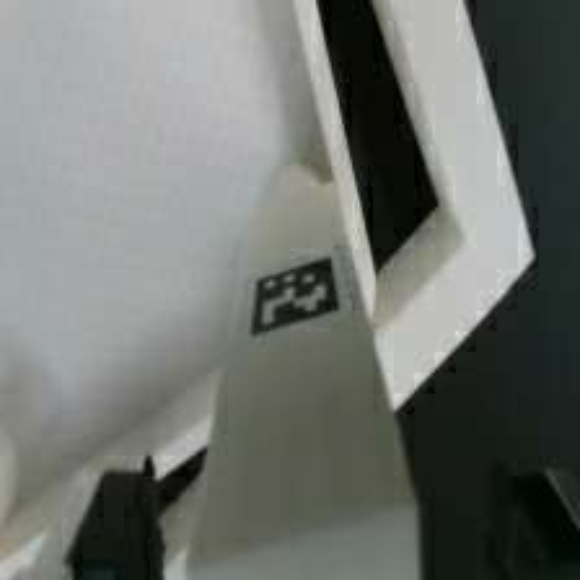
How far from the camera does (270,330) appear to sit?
0.300ft

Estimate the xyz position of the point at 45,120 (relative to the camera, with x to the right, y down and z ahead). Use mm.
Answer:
(-100, -37, 165)

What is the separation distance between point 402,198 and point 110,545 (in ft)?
0.46

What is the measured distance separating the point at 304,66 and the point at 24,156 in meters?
0.12

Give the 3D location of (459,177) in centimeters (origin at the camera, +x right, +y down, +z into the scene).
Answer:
(6.0, -2.2, 14.8)

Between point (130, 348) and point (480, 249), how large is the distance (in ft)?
0.49

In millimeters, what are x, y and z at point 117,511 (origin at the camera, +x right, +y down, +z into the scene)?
(-32, 23, 74)

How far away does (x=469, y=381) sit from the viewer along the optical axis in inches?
7.79

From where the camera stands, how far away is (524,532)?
7.5 centimetres

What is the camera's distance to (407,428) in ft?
0.67

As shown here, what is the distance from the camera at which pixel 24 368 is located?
7.34 inches

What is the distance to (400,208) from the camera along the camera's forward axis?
0.18 m

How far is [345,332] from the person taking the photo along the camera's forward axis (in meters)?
0.08

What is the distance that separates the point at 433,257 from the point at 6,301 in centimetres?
18.2

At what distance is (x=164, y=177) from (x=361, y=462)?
0.438ft

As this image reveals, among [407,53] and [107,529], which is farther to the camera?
[407,53]

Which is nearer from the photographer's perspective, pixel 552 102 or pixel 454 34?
pixel 454 34

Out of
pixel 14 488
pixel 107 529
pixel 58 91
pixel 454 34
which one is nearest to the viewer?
pixel 107 529

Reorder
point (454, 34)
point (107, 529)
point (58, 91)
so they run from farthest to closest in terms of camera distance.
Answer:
1. point (58, 91)
2. point (454, 34)
3. point (107, 529)

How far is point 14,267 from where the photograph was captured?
0.18m

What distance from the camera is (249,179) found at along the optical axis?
172mm

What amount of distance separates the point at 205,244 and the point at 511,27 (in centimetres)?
13.5

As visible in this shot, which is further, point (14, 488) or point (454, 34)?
point (14, 488)
